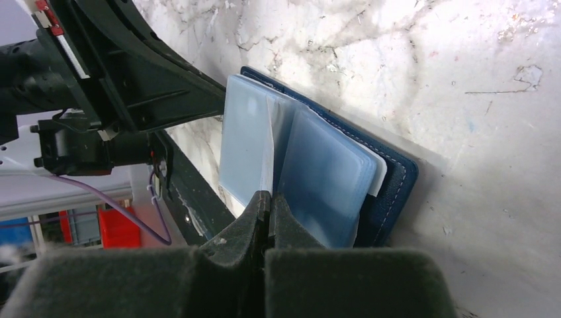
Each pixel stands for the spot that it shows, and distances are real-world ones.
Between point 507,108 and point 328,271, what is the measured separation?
93 millimetres

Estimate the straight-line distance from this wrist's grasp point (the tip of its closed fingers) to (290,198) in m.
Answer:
0.02

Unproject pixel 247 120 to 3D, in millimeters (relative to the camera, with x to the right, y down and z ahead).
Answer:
(-24, -28, 196)

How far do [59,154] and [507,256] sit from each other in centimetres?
47.0

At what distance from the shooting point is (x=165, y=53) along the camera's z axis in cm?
21.6

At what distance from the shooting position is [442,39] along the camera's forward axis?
104 millimetres

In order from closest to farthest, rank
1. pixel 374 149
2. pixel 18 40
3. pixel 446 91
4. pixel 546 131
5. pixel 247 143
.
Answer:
1. pixel 546 131
2. pixel 446 91
3. pixel 374 149
4. pixel 247 143
5. pixel 18 40

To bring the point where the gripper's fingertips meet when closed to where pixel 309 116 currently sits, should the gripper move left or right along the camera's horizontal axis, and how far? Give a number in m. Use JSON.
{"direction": "right", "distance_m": 0.020}

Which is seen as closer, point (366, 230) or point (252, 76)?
point (366, 230)

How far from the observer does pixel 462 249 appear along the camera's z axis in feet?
0.35

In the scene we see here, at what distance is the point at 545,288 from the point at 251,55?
19.9 centimetres

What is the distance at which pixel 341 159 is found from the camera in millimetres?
131

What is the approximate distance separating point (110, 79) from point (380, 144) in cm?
18.9

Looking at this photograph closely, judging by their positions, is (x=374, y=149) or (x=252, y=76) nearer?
(x=374, y=149)

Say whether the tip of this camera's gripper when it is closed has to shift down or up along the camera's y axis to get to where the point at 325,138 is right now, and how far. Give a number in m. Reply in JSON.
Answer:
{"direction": "up", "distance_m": 0.030}

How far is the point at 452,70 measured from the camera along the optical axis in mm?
102

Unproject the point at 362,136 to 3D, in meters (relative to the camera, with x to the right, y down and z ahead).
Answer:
(0.037, -0.011, 0.130)

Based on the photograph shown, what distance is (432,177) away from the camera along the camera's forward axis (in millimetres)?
113

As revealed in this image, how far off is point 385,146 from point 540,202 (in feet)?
0.17

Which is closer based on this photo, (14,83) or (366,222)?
(366,222)

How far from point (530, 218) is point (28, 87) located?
30.8 centimetres

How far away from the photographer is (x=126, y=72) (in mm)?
210

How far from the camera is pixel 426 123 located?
0.368 ft

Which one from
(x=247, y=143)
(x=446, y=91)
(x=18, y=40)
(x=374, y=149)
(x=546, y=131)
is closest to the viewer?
(x=546, y=131)

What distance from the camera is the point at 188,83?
21.7cm

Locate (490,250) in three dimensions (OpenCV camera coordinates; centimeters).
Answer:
(7.3, 3.1, 9.9)

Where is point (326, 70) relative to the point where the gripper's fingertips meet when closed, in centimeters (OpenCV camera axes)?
(2.9, -6.7, 0.3)
